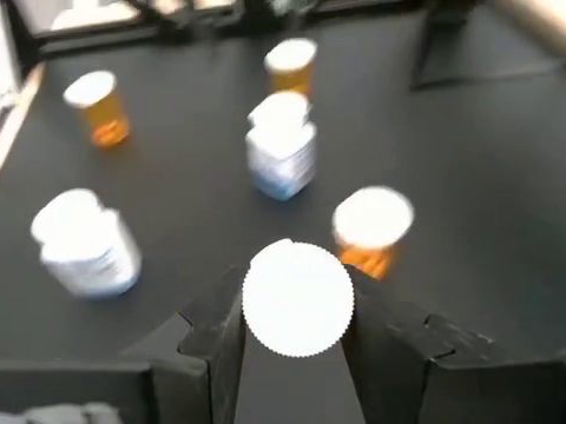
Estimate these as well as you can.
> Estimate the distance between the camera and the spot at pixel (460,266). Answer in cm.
31.7 centimeters
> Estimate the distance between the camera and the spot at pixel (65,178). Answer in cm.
39.5 centimeters
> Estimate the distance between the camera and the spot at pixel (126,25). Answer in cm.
57.9 centimeters
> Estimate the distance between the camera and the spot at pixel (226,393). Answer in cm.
7.2 centimeters
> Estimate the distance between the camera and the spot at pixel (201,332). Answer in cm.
6.5 centimeters
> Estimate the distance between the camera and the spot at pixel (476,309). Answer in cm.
29.3 centimeters
